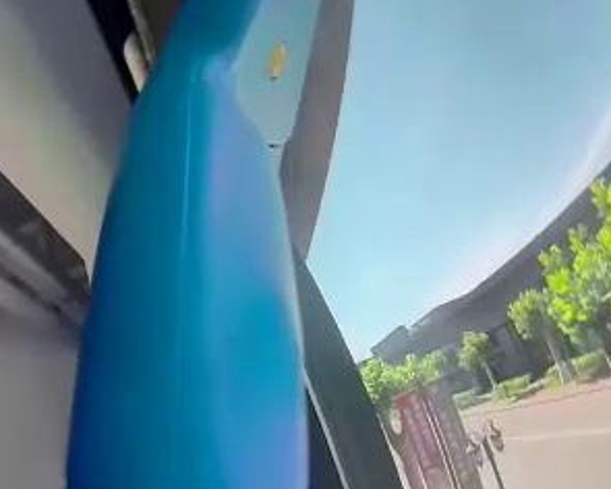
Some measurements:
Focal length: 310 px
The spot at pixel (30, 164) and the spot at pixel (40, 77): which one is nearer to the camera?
the spot at pixel (40, 77)
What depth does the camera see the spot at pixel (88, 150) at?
approximately 490 mm
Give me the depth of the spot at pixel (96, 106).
approximately 448 mm
